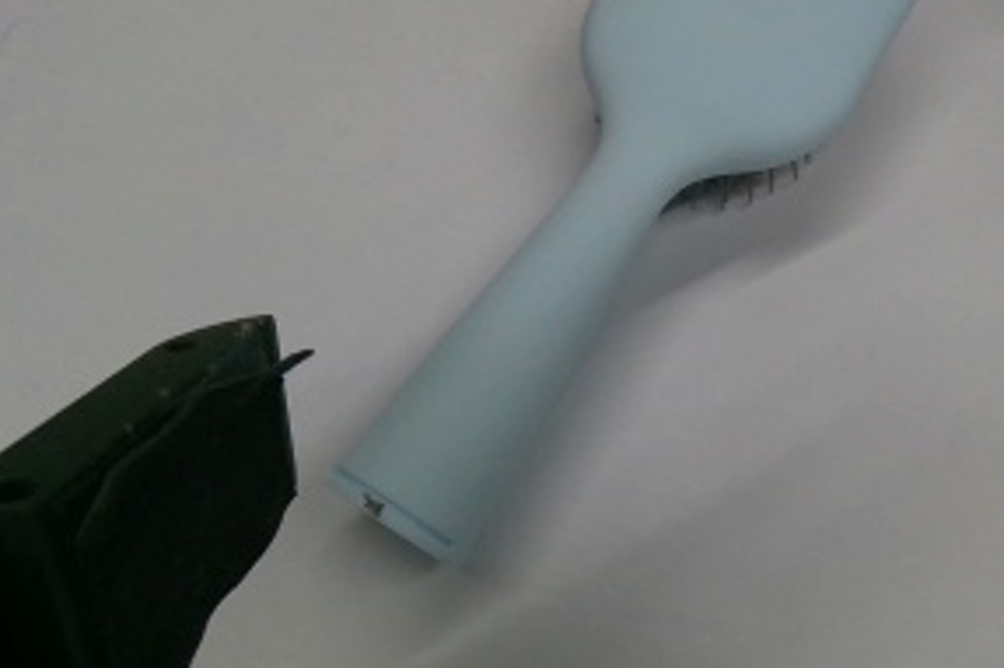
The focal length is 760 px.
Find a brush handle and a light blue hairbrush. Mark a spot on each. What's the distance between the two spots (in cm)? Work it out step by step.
Brush handle: at (432, 466), depth ≈ 14.1 cm
Light blue hairbrush: at (746, 15), depth ≈ 18.5 cm
Gap in the image plane ≈ 12.3 cm
Depth gap = 18.5 − 14.1 = 4.4 cm
Total distance = √(gap in the image plane² + depth gap²) = √(12.3² + 4.4²) = 13.1 cm
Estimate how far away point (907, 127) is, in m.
0.224
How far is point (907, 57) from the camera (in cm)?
23.7
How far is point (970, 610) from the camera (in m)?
0.163
